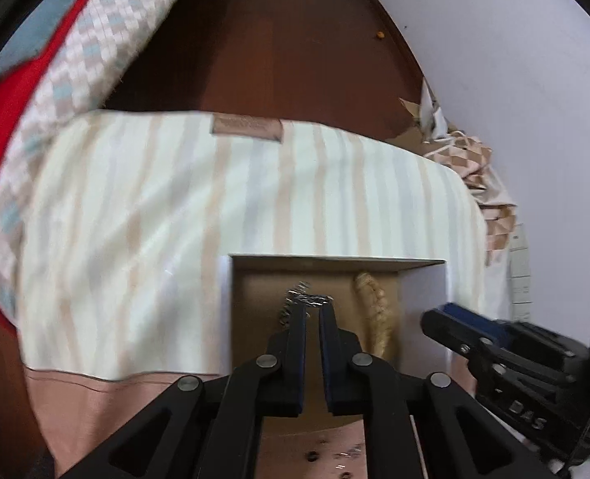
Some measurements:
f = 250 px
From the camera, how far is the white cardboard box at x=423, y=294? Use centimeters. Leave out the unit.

21.0

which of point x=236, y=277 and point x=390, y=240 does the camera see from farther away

point x=390, y=240

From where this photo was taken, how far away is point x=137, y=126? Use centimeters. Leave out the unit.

21.3

